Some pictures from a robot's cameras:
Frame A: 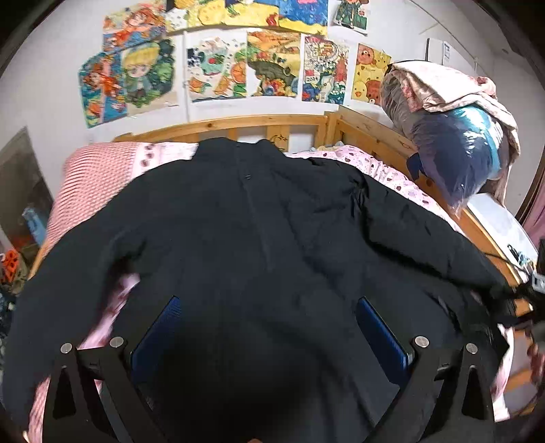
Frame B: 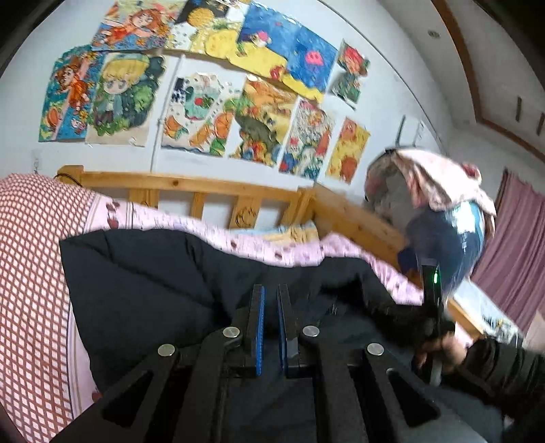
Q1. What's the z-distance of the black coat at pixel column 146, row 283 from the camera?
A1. 0.148m

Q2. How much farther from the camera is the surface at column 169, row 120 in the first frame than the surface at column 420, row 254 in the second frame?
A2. 0.279m

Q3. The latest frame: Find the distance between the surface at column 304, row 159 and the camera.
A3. 0.979m

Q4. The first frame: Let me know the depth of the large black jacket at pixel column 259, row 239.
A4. 0.281m

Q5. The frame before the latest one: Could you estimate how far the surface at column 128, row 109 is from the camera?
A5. 0.673m

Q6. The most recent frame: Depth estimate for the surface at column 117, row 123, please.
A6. 0.512m

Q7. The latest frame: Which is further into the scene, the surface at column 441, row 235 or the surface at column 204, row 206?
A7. The surface at column 204, row 206

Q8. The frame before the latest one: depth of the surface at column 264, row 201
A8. 0.352m

